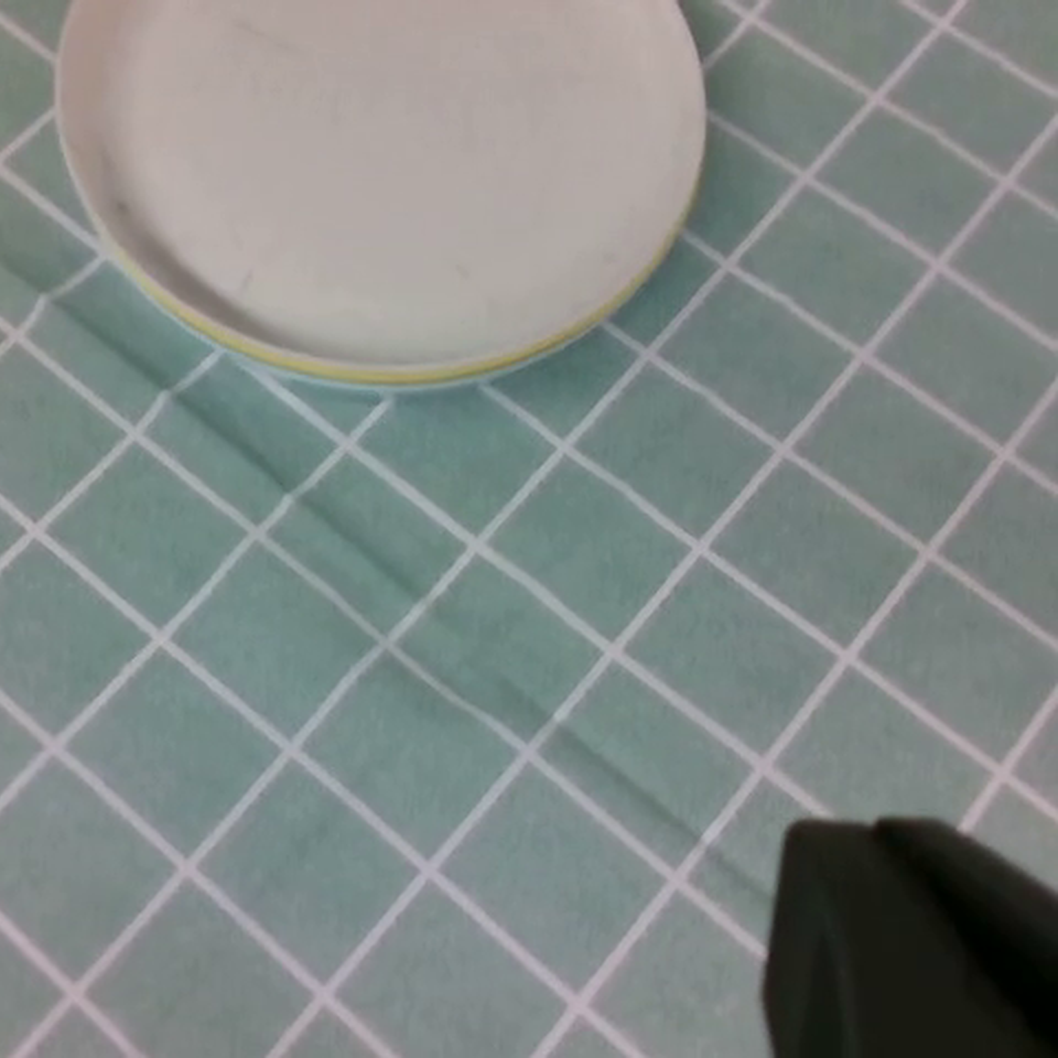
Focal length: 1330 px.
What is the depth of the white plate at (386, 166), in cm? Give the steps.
True size: about 18.7 cm
Edges: (78, 192), (695, 192)
Apparent size = 695 - 78 = 617 px
Depth = focal length * true size / apparent size = 1330 * 18.7 / 617 = 40.3 cm
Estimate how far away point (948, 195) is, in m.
0.432
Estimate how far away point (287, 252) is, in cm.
41.3
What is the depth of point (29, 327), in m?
0.407
